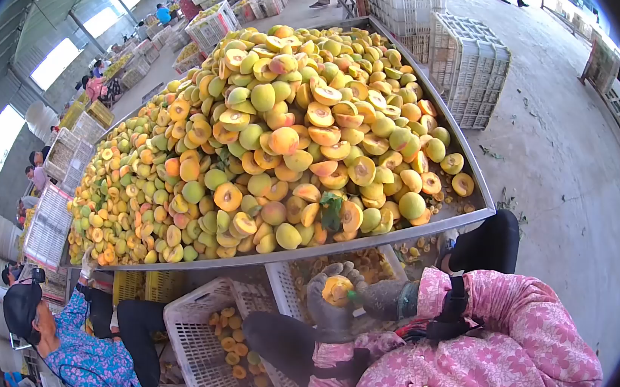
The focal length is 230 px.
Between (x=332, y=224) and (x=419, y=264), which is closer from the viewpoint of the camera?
(x=332, y=224)

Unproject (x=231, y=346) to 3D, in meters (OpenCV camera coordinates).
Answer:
(-0.331, 0.652, 0.795)

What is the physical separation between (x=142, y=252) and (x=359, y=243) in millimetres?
750

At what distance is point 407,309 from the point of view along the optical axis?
0.299 meters

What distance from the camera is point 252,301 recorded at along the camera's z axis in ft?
2.385

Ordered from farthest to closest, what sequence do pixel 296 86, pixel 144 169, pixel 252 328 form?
pixel 144 169 → pixel 296 86 → pixel 252 328

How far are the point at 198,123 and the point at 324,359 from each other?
64.1 cm

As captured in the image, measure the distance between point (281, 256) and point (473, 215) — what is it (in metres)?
0.449

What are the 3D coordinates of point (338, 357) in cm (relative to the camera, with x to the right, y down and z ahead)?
(5.2, 27.8, 32.0)

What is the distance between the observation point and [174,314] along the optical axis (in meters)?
0.683

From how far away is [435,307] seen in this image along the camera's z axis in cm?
27.3

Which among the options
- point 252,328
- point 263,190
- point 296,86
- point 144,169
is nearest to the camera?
point 252,328

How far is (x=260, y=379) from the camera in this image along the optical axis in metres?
0.725

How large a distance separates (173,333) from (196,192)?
54.5 cm

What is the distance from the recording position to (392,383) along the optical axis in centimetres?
22.1

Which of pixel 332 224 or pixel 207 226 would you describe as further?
pixel 207 226

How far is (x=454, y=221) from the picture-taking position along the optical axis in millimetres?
443

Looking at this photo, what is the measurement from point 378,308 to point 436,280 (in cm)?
10.1

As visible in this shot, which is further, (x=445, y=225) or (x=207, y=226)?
(x=207, y=226)

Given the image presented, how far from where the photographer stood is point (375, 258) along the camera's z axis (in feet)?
2.188

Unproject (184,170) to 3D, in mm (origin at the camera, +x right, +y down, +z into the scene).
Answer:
(-359, -70, 596)

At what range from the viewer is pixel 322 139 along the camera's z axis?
0.470 metres

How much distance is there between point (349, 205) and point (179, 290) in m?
0.996
